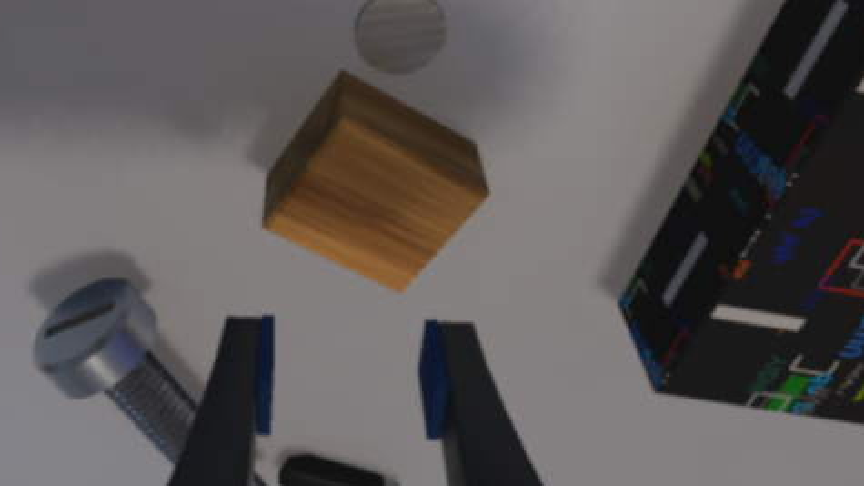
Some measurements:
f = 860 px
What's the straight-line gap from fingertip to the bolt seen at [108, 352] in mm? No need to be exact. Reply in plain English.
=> My estimate: 71 mm.
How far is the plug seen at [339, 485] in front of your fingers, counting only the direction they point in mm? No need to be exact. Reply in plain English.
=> 49 mm or so.
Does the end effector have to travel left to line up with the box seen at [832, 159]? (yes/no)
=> no
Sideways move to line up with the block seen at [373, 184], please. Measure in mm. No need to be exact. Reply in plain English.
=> Approximately 6 mm to the right.
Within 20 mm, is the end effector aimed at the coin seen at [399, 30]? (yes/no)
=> no
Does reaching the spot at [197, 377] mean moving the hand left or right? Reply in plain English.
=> I'm going with left.
